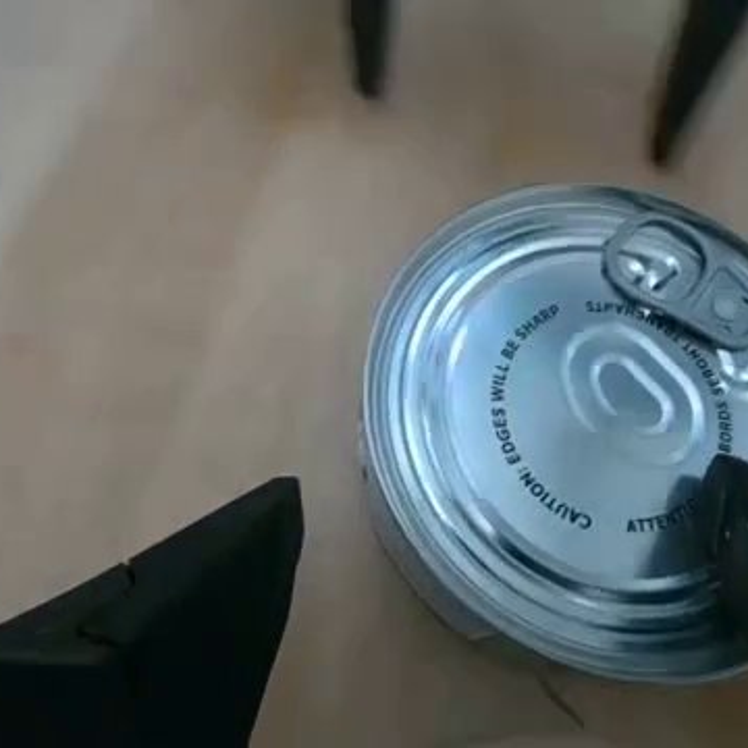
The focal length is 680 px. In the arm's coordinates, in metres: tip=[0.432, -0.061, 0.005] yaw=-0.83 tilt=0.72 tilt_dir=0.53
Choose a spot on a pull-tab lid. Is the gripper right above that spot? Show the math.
Pull-tab lid: at (622, 489)
Going straight down, the gripper lands at: (501, 499)
Offset right in the image ≈ 0.017 m
Offset up in the image ≈ 0.001 m
Image right, in the arm's axes = (cos(yaw), sin(yaw)) = (cos(-0.83), sin(-0.83)) = (0.675, -0.738)
Image up, in the arm's axes = (-sin(yaw), cos(yaw)) = (0.738, 0.675)
Move = offset right × image right + offset up × image up = 0.017 × (0.675, -0.738) + 0.001 × (0.738, 0.675) = (0.012, -0.012) m
New position = tip + move = (0.432, -0.061) + (0.012, -0.012) = (0.444, -0.073) m
Length of the move = √(0.012² + (-0.012)²) = 0.017 m
Lined up (within 0.02 m)? 0.017 < 0.02, so yes
